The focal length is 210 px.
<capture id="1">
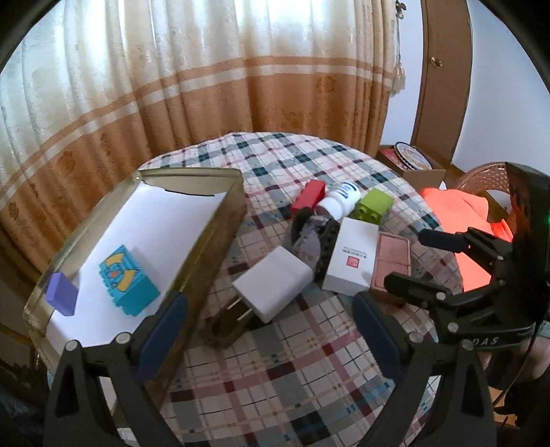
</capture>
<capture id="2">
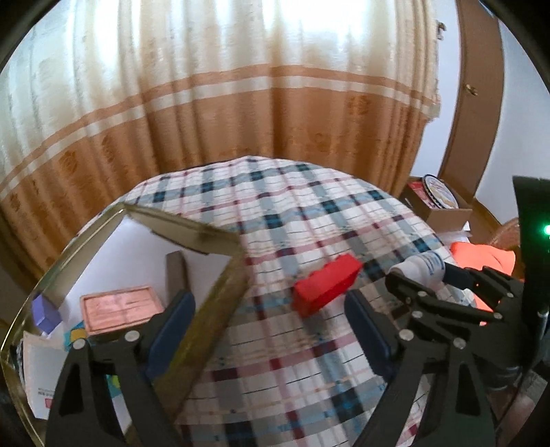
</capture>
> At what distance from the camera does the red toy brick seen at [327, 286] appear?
Roughly 15.9cm.
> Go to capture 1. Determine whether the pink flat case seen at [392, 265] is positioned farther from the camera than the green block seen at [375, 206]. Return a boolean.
false
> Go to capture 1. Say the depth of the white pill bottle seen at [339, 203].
I'd estimate 22.2cm.
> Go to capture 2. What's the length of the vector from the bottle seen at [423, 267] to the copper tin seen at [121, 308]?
Approximately 25.3cm.
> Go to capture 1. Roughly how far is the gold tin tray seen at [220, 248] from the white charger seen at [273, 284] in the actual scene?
That's roughly 7.5cm.
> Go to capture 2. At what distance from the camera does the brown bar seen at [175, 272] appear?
Its depth is about 16.9cm.
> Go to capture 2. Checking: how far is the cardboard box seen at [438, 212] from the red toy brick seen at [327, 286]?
Roughly 83.9cm in a straight line.
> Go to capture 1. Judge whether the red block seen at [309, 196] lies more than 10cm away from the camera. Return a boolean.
true
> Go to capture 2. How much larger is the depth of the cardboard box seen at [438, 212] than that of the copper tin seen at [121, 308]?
The cardboard box seen at [438, 212] is farther by 53.2cm.
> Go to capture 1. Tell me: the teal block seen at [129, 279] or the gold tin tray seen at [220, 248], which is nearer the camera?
The teal block is in front.
